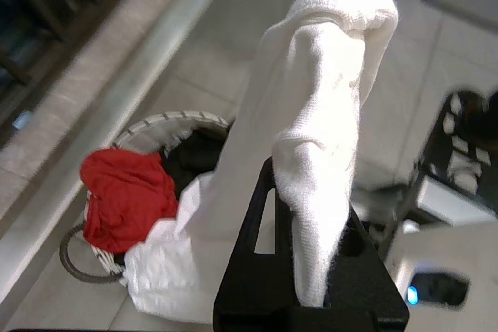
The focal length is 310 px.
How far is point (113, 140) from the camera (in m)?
0.91
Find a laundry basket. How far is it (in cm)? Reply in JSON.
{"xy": [164, 129], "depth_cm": 69.1}
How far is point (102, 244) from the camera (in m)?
0.58
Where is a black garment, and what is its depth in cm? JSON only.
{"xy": [191, 160], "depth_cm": 64.1}
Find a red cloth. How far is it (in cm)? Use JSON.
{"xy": [125, 179], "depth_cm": 56.7}
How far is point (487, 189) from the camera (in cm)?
54.5
